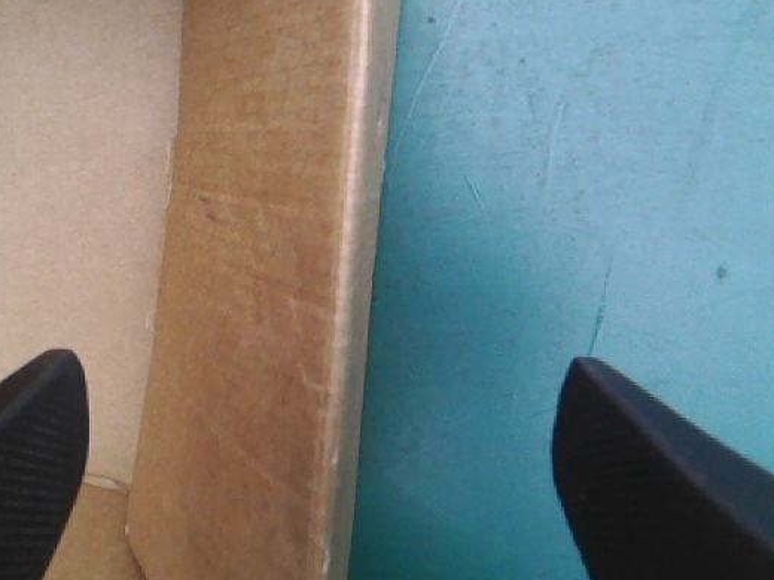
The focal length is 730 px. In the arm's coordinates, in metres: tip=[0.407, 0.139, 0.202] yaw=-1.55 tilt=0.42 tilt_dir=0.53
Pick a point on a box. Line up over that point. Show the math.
Box: at (115, 119)
Spot straight below the gripper: (394, 314)
Error right in the image ≈ -0.097 m
Error up in the image ≈ 0.063 m
Image right, in the arm's axes = (cos(yaw), sin(yaw)) = (cos(-1.55), sin(-1.55)) = (0.021, -1.000)
Image up, in the arm's axes = (-sin(yaw), cos(yaw)) = (1.000, 0.021)
Move = error right × image right + error up × image up = -0.097 × (0.021, -1.000) + 0.063 × (1.000, 0.021) = (0.061, 0.098) m
Goal = tip + move = (0.407, 0.139) + (0.061, 0.098) = (0.468, 0.237) m
Distance to move = √(0.061² + 0.098²) = 0.115 m
Lined up already (within 0.02 m)? 0.115 ≥ 0.02, so no
